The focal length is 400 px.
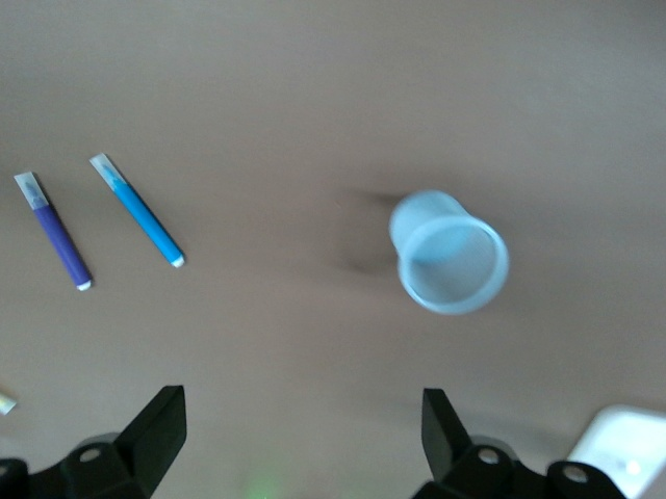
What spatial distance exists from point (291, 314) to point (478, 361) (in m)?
0.240

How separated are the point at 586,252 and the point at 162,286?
0.475m

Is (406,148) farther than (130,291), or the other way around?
(130,291)

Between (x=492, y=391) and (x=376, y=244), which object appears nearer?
(x=376, y=244)

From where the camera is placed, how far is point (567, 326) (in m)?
0.484

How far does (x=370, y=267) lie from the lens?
1.467ft

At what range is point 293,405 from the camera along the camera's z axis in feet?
1.728

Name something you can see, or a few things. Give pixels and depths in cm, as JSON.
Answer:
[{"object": "blue cup", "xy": [450, 256], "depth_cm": 43.6}]

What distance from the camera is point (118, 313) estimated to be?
0.467m

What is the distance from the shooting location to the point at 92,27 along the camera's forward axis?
1.148ft

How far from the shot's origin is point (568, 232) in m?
0.434

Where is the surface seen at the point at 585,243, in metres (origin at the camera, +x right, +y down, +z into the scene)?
(0.275, -0.008, 0.439)

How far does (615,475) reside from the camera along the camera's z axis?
0.568m

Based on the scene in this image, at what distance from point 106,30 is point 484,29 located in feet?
1.095

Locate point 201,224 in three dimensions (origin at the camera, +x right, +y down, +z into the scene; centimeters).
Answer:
(-14.1, -2.9, 42.4)

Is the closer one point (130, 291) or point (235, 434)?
point (130, 291)

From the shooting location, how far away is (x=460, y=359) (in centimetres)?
50.0

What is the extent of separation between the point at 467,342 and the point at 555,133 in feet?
0.831
